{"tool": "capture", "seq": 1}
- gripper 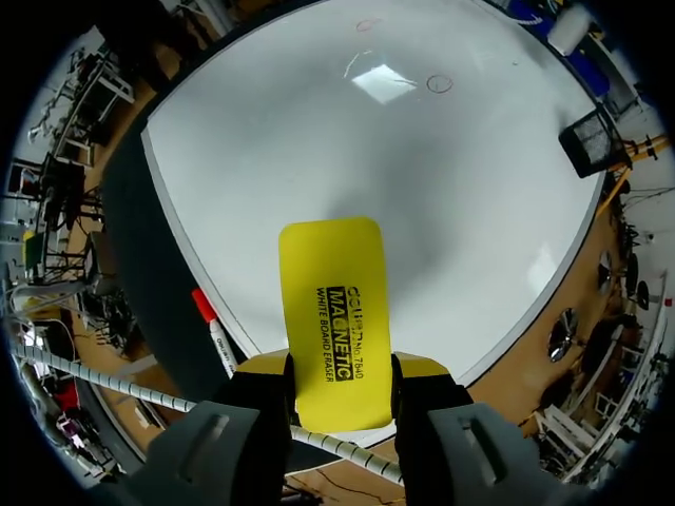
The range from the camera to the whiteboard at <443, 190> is seven inches.
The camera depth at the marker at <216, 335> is eight inches.
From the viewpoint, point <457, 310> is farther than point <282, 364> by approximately four inches.
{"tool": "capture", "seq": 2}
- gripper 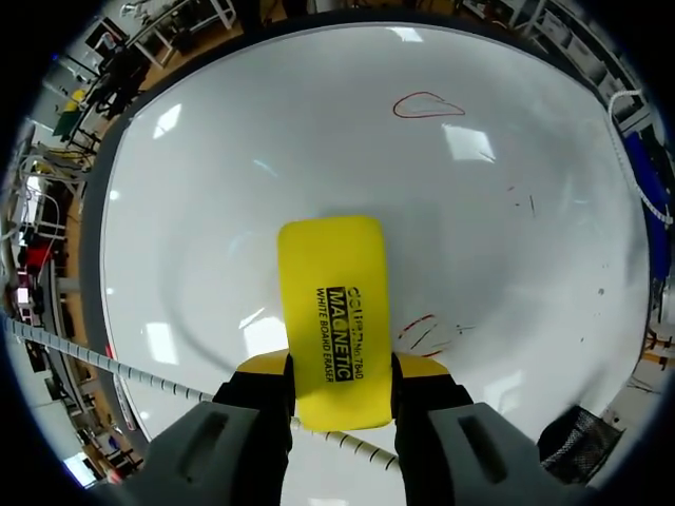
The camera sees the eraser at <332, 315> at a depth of four inches.
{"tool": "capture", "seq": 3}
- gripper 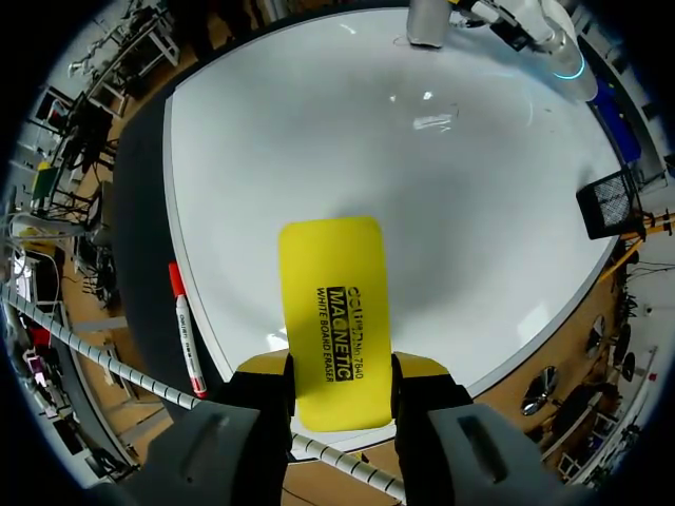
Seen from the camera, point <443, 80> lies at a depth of seven inches.
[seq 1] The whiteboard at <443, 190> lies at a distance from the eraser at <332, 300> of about six inches.
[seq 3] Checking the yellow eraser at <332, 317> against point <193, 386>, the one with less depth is the yellow eraser at <332, 317>.
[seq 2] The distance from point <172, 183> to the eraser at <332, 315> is seven inches.
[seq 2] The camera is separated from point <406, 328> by five inches.
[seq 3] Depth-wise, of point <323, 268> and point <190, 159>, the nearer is point <323, 268>.
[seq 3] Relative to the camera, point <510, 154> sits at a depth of seven inches.
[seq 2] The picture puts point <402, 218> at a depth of five inches.
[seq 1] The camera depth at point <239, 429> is two inches.
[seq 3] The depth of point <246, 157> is eight inches.
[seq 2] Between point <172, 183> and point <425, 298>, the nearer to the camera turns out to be point <425, 298>.
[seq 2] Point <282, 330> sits five inches from the camera.
